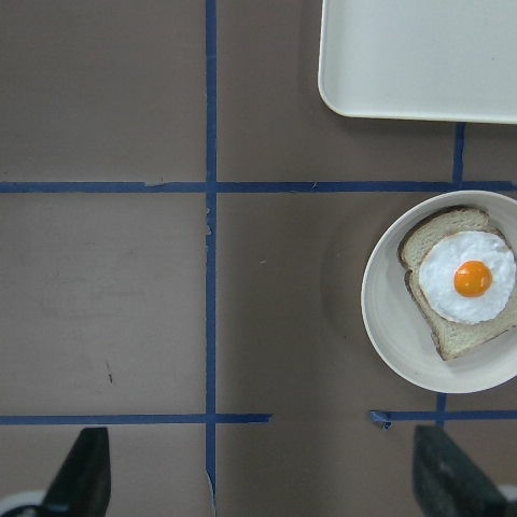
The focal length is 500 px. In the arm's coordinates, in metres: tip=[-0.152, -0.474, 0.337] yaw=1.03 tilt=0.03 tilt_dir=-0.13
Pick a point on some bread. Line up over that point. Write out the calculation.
Bread: at (453, 338)
Where the gripper would land: (226, 271)
Error right in the image ≈ 0.225 m
Error up in the image ≈ -0.067 m
Image right, in the arm's axes = (cos(yaw), sin(yaw)) = (cos(1.03), sin(1.03)) = (0.515, 0.857)
Image up, in the arm's axes = (-sin(yaw), cos(yaw)) = (-0.857, 0.515)
Move = error right × image right + error up × image up = 0.225 × (0.515, 0.857) + (-0.067) × (-0.857, 0.515) = (0.173, 0.158) m
Goal = tip + move = (-0.152, -0.474) + (0.173, 0.158) = (0.021, -0.316) m
Length of the move = √(0.173² + 0.158²) = 0.234 m
Lined up already (within 0.02 m)? 0.234 ≥ 0.02, so no
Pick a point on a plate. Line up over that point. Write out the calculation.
Plate: at (399, 331)
Where the gripper would land: (226, 271)
Error right in the image ≈ 0.174 m
Error up in the image ≈ -0.062 m
Image right, in the arm's axes = (cos(yaw), sin(yaw)) = (cos(1.03), sin(1.03)) = (0.515, 0.857)
Image up, in the arm's axes = (-sin(yaw), cos(yaw)) = (-0.857, 0.515)
Move = error right × image right + error up × image up = 0.174 × (0.515, 0.857) + (-0.062) × (-0.857, 0.515) = (0.143, 0.117) m
Goal = tip + move = (-0.152, -0.474) + (0.143, 0.117) = (-0.009, -0.357) m
Length of the move = √(0.143² + 0.117²) = 0.185 m
Lined up already (within 0.02 m)? 0.185 ≥ 0.02, so no
